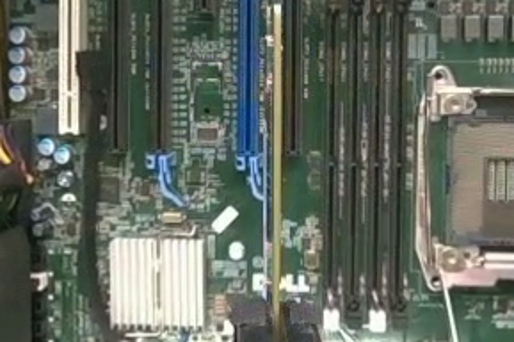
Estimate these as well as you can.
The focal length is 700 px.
- Which way should a virtual pan shift the view, left or right, so that the motherboard at <404, 109> drifts toward the edge?
a) right
b) left
- b)
- Should a centred tool travel away from or towards the left side of the frame to grab the motherboard at <404, 109>?
a) towards
b) away from
- b)
